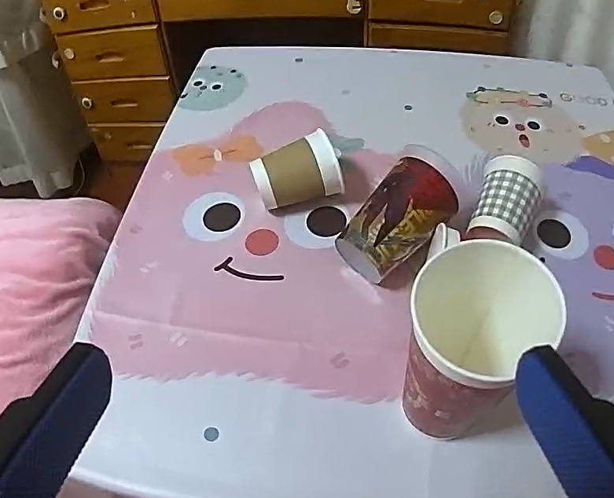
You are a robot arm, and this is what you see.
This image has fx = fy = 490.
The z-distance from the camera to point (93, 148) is 176.8 centimetres.
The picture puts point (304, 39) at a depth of 124.3 centimetres.
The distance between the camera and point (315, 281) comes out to 51.4 centimetres.
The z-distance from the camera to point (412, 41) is 119.4 centimetres.
